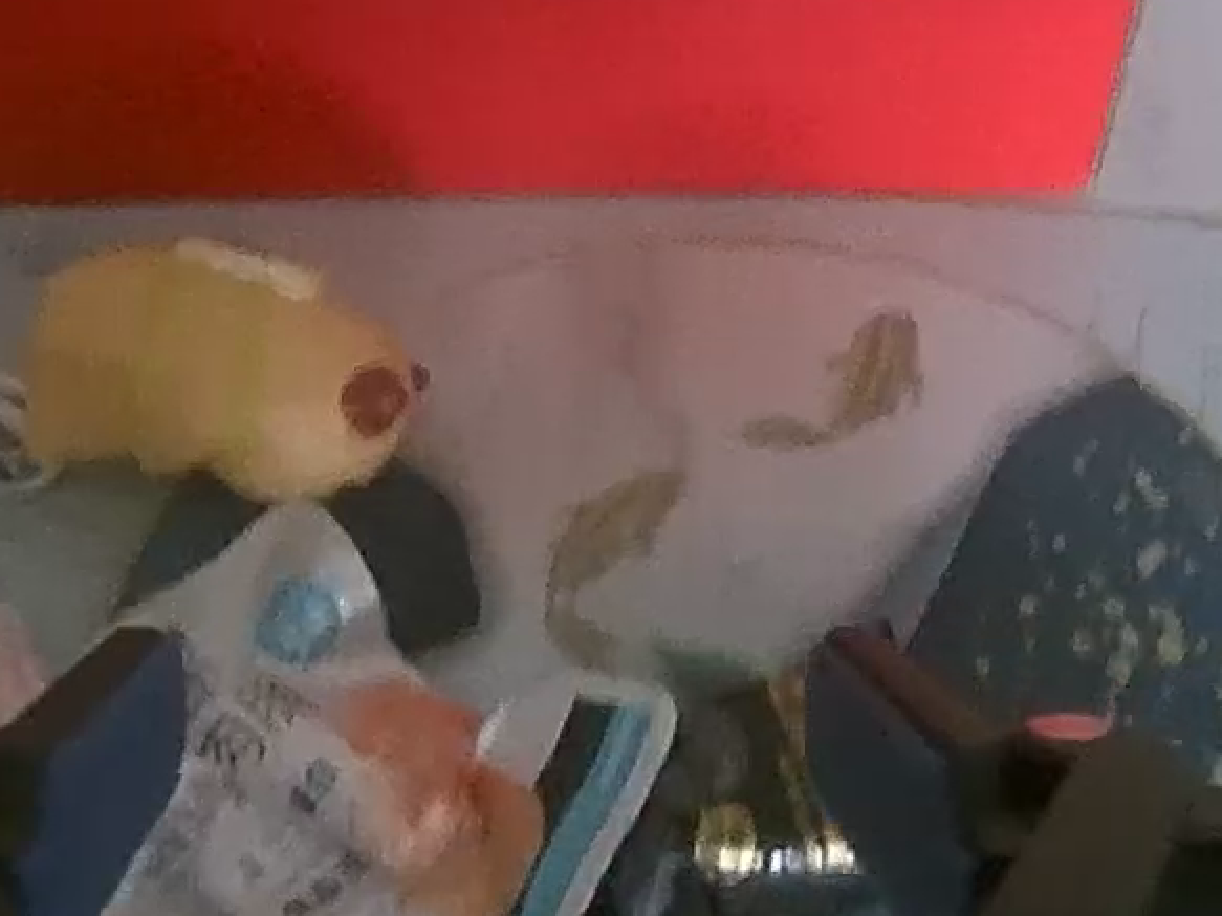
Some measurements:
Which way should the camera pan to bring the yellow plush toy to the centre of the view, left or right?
left

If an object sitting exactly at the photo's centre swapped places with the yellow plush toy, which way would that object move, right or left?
left

